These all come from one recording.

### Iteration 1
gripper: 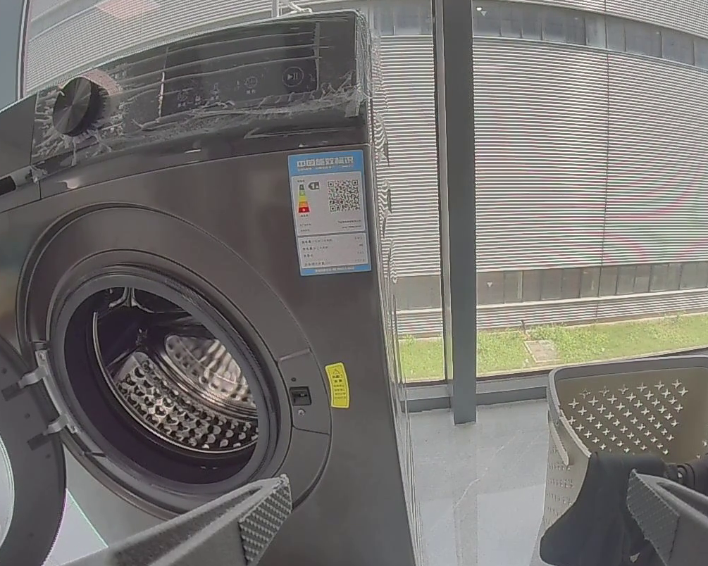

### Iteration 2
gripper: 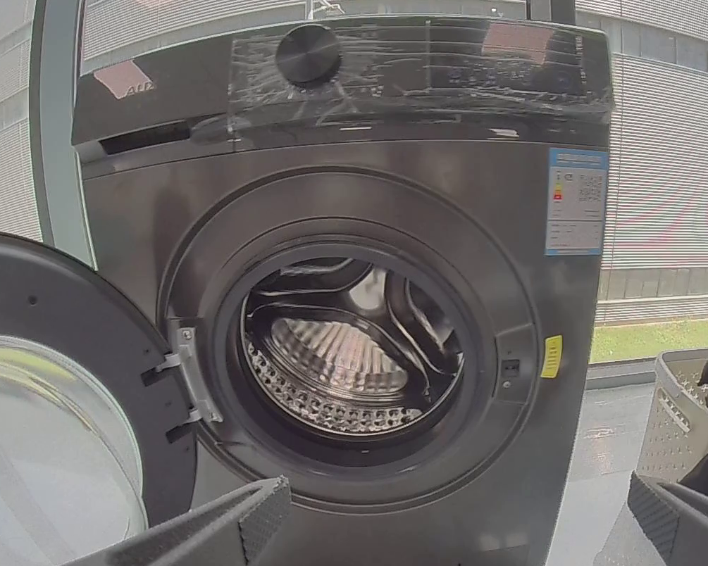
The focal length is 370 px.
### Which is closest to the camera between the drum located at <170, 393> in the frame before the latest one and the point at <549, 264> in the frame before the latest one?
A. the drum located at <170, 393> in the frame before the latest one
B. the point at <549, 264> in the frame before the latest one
A

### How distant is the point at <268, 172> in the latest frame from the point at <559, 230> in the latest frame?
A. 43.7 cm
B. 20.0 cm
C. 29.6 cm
C

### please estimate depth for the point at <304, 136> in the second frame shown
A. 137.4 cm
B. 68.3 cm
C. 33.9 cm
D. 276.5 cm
C

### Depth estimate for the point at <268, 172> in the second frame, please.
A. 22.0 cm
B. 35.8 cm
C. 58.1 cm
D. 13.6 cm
B

